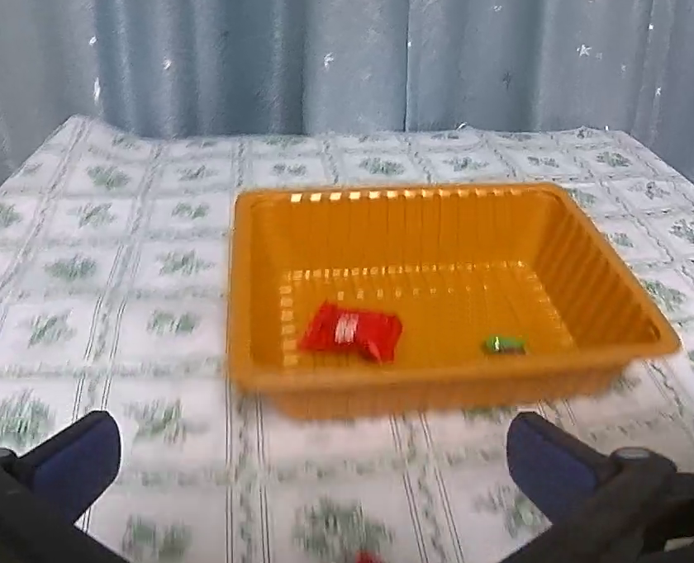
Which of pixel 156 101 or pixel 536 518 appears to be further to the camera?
pixel 156 101

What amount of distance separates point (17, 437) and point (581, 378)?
0.359 m

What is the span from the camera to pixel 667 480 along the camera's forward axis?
8.6 cm

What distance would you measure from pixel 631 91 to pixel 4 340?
84.1cm

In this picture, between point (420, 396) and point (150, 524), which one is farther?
point (420, 396)

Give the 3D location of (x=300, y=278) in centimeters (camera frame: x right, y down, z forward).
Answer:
(-3.7, -0.2, 49.5)

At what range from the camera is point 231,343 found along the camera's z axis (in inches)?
13.22

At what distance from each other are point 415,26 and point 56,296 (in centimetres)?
52.7

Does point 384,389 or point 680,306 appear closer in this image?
point 384,389

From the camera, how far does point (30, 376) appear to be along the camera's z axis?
15.27 inches

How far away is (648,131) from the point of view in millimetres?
915

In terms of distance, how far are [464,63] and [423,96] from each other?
84 millimetres

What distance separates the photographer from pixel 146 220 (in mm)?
563

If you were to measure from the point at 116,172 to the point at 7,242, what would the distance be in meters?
0.167

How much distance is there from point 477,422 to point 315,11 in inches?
20.59

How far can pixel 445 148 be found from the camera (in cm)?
72.5

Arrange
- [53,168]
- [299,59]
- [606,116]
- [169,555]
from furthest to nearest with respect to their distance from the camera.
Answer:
1. [606,116]
2. [299,59]
3. [53,168]
4. [169,555]

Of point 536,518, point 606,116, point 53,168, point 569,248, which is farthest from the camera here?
point 606,116

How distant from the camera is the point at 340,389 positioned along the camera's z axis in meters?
0.341

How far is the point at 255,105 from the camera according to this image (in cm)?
79.0

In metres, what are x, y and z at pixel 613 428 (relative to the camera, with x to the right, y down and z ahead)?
(0.178, 0.098, 0.376)

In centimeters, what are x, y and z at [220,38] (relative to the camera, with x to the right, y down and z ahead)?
(-16.0, -31.0, 73.3)

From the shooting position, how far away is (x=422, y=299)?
48.0cm
